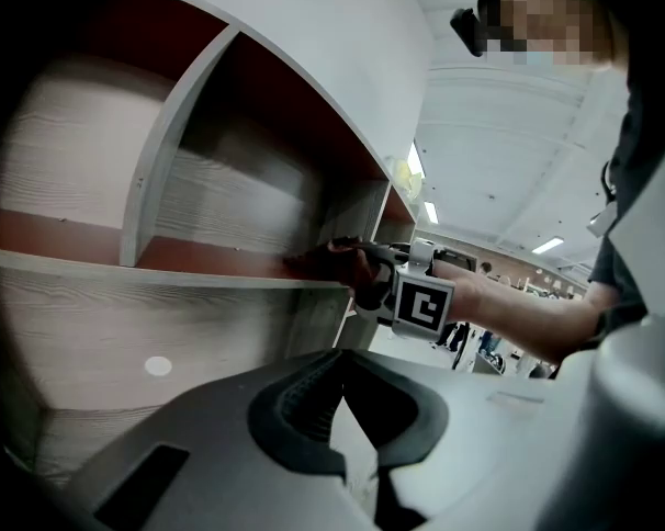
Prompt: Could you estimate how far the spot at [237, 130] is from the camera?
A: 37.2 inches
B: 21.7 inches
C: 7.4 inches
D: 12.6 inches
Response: C: 7.4 inches

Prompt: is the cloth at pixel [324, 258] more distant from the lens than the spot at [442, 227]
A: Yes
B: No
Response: B: No

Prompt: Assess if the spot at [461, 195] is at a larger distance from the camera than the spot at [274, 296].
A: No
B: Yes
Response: B: Yes

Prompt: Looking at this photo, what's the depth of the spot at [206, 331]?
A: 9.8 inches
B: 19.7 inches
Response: A: 9.8 inches

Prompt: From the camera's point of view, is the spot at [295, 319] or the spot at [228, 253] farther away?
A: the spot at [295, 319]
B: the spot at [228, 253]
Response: A: the spot at [295, 319]

